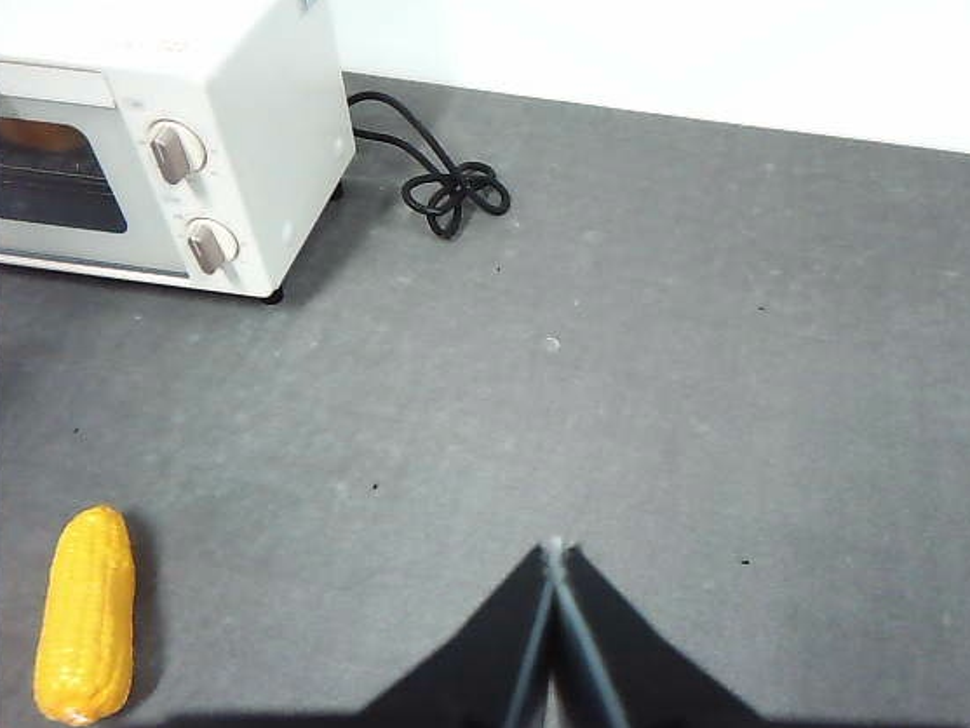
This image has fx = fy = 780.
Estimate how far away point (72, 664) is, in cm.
40.1
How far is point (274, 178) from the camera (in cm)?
54.5
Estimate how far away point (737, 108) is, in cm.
83.0
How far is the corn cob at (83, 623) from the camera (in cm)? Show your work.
Physical size ≈ 12.2 cm
Opposite edges: (81, 725), (86, 511)
Size in the image = √((86 − 81)² + (725 − 511)²) = 214 px
Distance from the camera = focal length × physical size / size in the image = 780 × 12.2 / 214 = 44.5 cm
